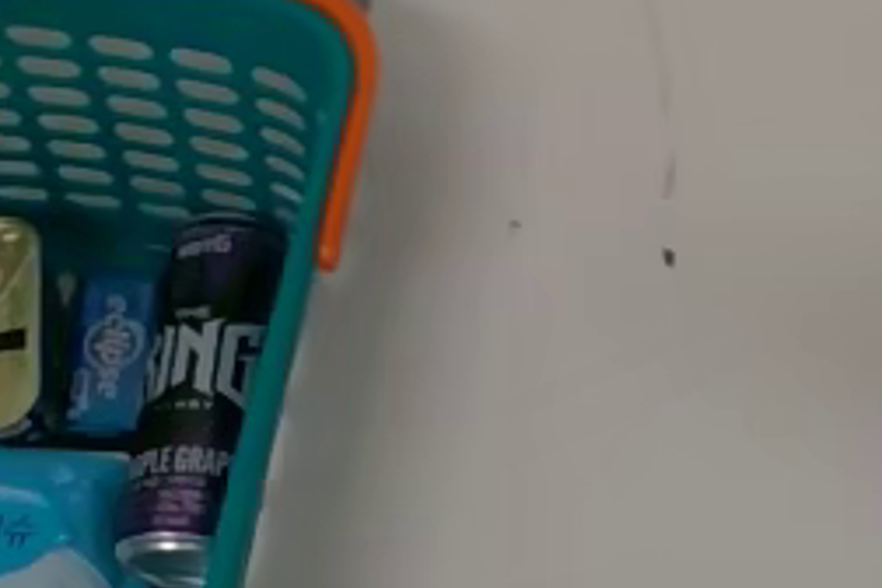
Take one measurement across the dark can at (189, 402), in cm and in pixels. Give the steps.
True span: about 15.9 cm
Opposite edges: (145, 580), (236, 216)
Span in the image = sqrt((236 - 145)^2 + (580 - 216)^2) = 375 px
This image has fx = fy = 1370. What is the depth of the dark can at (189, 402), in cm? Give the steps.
Depth = focal length * true span / span in the image = 1370 * 15.9 / 375 = 58.1 cm
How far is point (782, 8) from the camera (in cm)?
56.0
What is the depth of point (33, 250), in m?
0.598
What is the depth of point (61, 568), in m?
0.536
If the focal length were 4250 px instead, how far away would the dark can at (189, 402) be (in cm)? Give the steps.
Depth = focal length * true span / span in the image = 4250 * 15.9 / 375 = 180.2 cm
